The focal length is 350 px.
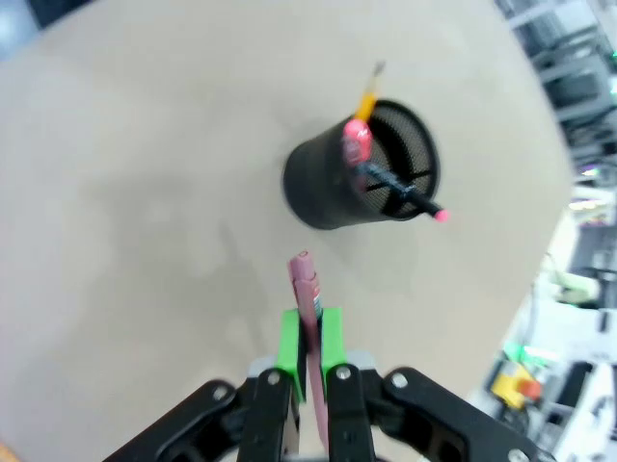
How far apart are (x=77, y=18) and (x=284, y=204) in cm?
25.4

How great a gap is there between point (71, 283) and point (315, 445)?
255mm

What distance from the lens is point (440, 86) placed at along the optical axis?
1.264 feet

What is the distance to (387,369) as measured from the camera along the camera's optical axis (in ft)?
1.103

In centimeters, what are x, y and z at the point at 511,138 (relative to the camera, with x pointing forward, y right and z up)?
(45.4, 30.2, 15.0)

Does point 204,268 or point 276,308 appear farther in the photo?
point 276,308

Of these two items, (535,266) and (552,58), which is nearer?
(535,266)

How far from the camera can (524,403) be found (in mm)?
655

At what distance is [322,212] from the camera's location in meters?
0.265

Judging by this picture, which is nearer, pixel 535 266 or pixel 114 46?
pixel 114 46

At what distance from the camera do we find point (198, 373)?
254mm

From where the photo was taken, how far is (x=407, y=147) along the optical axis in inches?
9.83

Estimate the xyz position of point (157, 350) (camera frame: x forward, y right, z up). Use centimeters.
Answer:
(24.1, -11.8, -8.7)

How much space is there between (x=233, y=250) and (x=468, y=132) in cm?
32.8

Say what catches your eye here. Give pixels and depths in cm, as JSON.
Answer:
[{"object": "shaft", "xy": [306, 289], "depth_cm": 13.5}]

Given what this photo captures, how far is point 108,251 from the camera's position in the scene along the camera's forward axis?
22.9cm

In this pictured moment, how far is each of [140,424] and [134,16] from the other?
0.342m

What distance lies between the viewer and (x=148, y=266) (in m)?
0.242
